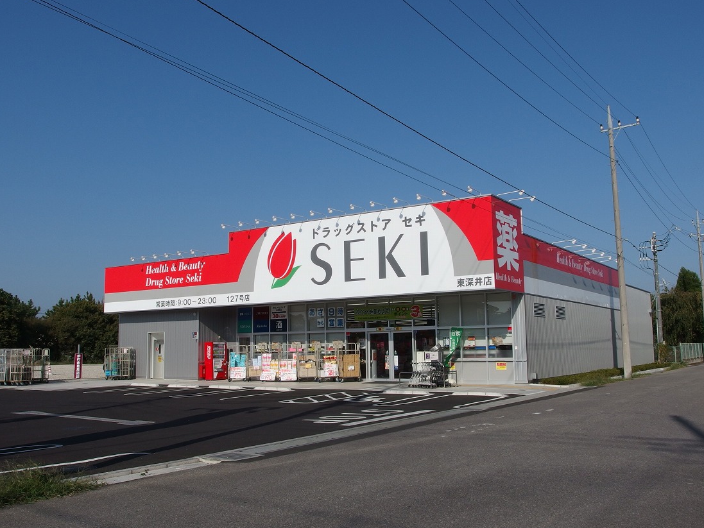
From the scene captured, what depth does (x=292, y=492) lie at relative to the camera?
7783 millimetres

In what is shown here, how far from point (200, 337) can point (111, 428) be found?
1859 centimetres

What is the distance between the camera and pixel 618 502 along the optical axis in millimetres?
7084

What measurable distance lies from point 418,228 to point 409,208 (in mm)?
923

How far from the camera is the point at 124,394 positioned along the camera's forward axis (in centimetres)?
2570

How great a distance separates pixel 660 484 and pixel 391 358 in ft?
67.4

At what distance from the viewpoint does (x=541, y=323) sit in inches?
1106

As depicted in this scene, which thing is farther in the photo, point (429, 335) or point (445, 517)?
point (429, 335)

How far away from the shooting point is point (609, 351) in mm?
37398

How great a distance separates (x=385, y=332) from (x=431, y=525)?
22.3 metres

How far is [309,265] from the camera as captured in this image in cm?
2924

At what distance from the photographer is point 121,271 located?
36.9 metres

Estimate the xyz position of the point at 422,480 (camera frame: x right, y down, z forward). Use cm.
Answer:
(86, 266, 832)

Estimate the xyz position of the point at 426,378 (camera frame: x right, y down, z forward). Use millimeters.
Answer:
(2764, 4248, 25200)

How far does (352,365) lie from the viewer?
93.7 feet

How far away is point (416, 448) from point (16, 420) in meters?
11.1

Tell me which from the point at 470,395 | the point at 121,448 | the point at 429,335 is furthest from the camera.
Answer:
the point at 429,335

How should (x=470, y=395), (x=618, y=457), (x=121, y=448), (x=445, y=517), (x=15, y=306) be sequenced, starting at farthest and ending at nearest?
(x=15, y=306)
(x=470, y=395)
(x=121, y=448)
(x=618, y=457)
(x=445, y=517)

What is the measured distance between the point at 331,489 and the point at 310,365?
21821 mm

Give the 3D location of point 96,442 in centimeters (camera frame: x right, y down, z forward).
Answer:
(-483, 337, 1274)

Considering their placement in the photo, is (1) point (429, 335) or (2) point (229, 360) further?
(2) point (229, 360)

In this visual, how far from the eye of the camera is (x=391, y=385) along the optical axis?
2586cm
